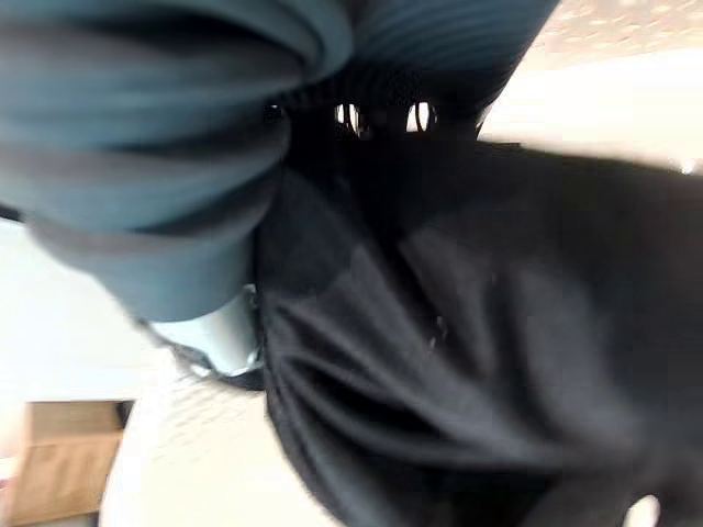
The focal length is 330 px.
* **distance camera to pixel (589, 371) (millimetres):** 69
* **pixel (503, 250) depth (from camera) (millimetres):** 78
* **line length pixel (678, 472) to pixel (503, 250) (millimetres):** 72
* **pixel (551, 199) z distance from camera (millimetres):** 80
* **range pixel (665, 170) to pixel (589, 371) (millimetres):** 52
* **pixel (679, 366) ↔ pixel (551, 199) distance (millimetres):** 44
